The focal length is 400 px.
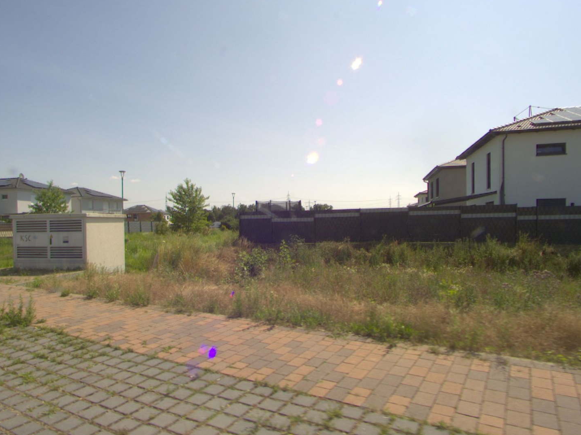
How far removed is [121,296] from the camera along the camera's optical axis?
7.45m

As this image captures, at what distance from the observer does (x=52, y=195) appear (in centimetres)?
2739

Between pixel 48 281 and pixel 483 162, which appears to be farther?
pixel 483 162

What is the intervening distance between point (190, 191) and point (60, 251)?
64.5 ft

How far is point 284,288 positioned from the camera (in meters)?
7.45

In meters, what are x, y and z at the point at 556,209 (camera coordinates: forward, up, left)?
(20.41, 0.36, -12.76)

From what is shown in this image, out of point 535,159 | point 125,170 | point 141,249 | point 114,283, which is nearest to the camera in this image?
point 114,283

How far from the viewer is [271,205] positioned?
23.8 m

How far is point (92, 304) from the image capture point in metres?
6.80

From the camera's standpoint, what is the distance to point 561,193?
2362 cm

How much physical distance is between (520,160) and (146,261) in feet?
69.8

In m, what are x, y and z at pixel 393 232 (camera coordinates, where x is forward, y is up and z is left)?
(21.94, -0.79, -5.49)

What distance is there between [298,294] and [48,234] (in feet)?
30.5

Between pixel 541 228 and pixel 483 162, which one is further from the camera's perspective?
pixel 483 162

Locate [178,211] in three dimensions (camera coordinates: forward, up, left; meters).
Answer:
(30.86, 0.44, 8.88)

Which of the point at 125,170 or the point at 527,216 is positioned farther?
the point at 125,170

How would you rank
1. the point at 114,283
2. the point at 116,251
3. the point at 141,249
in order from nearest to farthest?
the point at 114,283 < the point at 116,251 < the point at 141,249

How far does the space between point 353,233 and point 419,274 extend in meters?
8.47

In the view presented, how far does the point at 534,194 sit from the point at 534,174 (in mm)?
1102

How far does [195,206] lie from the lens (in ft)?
100

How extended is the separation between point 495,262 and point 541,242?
2.21m

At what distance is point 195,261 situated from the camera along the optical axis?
16.2 meters

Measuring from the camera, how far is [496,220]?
20.9 m
